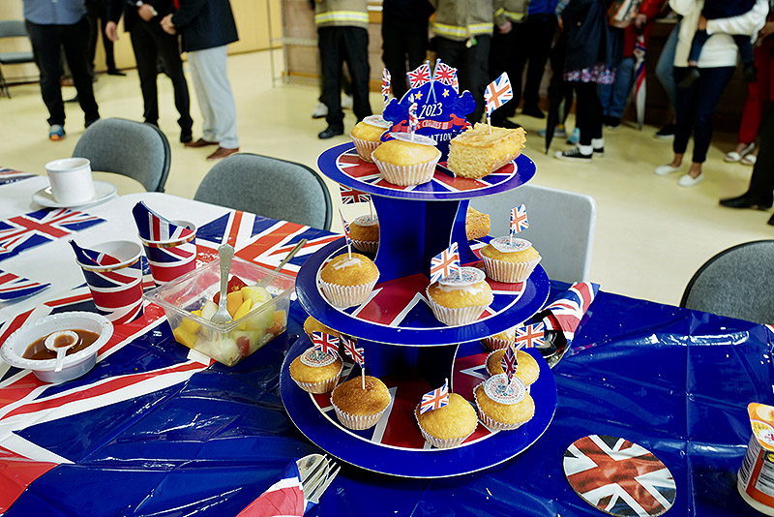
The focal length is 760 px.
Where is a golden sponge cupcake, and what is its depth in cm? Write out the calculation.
Location: (406, 159)
Edge pixels: (373, 161), (440, 156)
Apparent size = √((440 − 373)² + (161 − 156)²) = 67 px
Physical size ≈ 6.5 cm
Distance = focal length × physical size / apparent size = 760 × 6.5 / 67 = 73.7 cm
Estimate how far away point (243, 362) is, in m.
0.916
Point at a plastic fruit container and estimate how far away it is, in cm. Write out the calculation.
Location: (247, 319)
Edge pixels: (150, 301), (287, 307)
Apparent size = √((287 − 150)² + (307 − 301)²) = 137 px
Physical size ≈ 16.6 cm
Distance = focal length × physical size / apparent size = 760 × 16.6 / 137 = 92.1 cm
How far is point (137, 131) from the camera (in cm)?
156.4
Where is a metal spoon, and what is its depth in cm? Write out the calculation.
Location: (224, 271)
Edge pixels: (221, 323), (226, 244)
Apparent size = √((226 − 221)² + (323 − 244)²) = 79 px
Physical size ≈ 9.5 cm
Distance = focal length × physical size / apparent size = 760 × 9.5 / 79 = 91.4 cm
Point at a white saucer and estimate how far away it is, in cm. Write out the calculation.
Location: (98, 197)
Edge pixels: (33, 200), (117, 191)
Apparent size = √((117 − 33)² + (200 − 191)²) = 84 px
Physical size ≈ 14.2 cm
Distance = focal length × physical size / apparent size = 760 × 14.2 / 84 = 128.5 cm
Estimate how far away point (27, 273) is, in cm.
105.9
